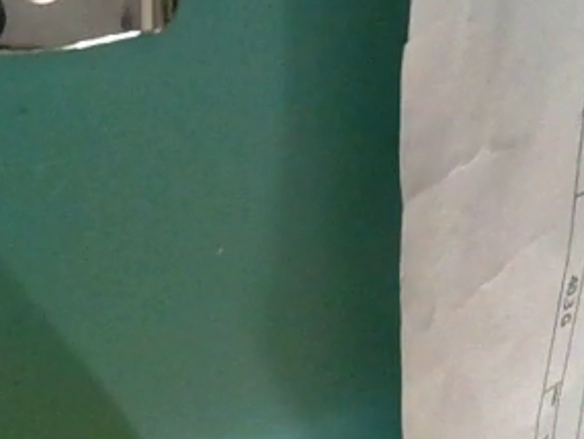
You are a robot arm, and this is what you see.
> Is the surface at (277, 191) in excess of 60 mm from the lens? Yes or no?
Yes
> Estimate the distance that separates the surface at (482, 401) and the surface at (394, 70). Reply in plain English.
Straight line: 52 mm.
> Tell me the distance from the camera to the surface at (482, 401). Reply in plain English.
The surface at (482, 401) sits about 113 mm away.
> How far does the surface at (529, 189) lie from the point of view of this shot? Reply in plain English.
Estimated at 101 mm.
> What's the distance between the surface at (277, 191) and the surface at (388, 413)? Reply in plain English.
They're about 41 mm apart.
